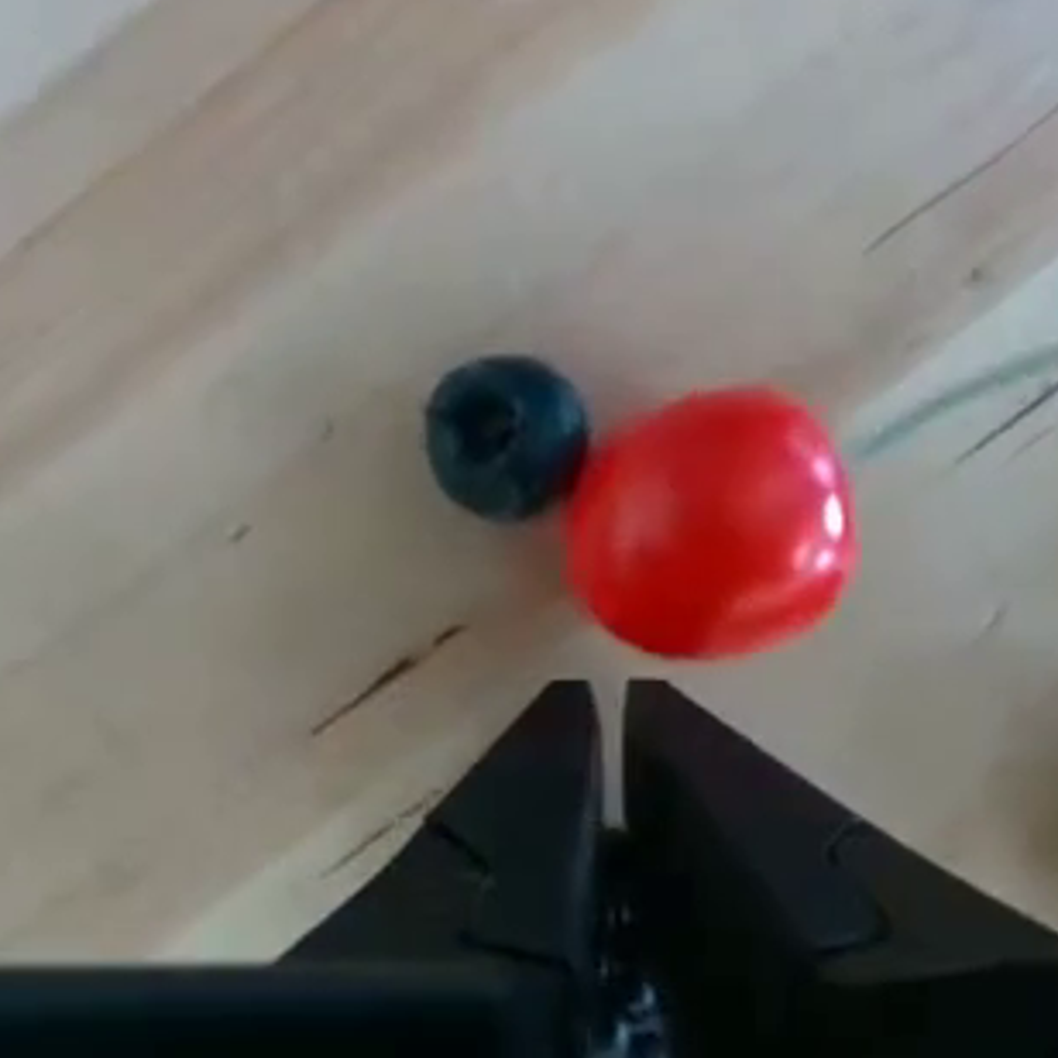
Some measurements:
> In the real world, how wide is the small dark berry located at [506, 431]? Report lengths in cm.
1.5 centimetres
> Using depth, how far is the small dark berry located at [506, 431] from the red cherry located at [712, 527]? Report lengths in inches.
0.8 inches
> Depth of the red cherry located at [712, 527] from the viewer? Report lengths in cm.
9.4 centimetres
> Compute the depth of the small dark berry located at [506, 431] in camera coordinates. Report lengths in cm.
10.1 centimetres
